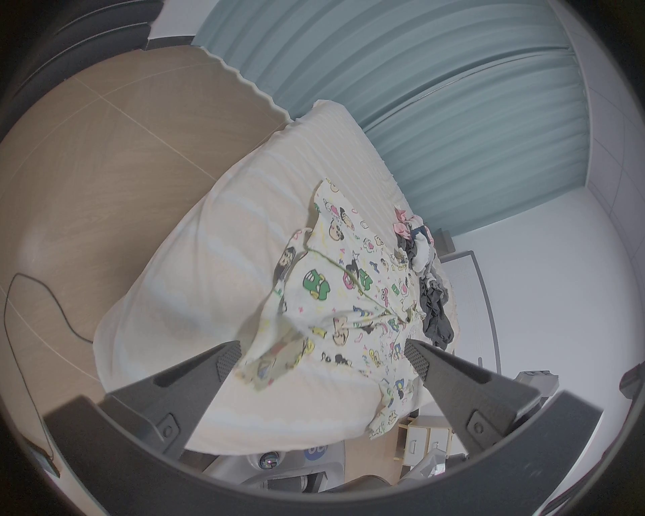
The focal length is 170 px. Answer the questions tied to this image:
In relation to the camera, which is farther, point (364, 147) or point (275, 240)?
point (364, 147)

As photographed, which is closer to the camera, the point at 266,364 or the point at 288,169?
the point at 266,364

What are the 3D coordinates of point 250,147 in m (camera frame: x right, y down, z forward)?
(-0.393, -0.609, 0.826)

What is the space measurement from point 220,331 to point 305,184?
0.294m

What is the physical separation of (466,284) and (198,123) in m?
2.527

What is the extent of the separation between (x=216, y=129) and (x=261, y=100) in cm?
68.7

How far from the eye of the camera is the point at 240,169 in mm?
281

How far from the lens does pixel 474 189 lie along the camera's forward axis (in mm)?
1349

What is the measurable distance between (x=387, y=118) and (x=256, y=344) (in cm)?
160.5

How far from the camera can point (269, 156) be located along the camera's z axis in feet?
0.978

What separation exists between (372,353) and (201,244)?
13.39 inches

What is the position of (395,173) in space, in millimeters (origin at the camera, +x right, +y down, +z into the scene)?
(697, -790, 1469)

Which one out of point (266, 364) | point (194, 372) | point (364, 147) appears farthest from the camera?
point (364, 147)

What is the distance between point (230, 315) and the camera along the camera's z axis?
16.0 cm

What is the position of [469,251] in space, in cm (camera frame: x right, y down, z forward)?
(173.4, -7.8, 166.1)

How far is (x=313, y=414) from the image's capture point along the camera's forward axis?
7.05 inches

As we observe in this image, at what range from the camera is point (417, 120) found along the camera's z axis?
1.031 meters

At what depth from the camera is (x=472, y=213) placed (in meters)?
1.581

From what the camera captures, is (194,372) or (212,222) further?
(212,222)

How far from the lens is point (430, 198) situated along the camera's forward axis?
159.8cm

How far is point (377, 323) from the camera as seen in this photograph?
34.5cm

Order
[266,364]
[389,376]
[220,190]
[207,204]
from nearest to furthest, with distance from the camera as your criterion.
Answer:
[266,364] → [207,204] → [220,190] → [389,376]

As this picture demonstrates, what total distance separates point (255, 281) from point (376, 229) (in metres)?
0.447
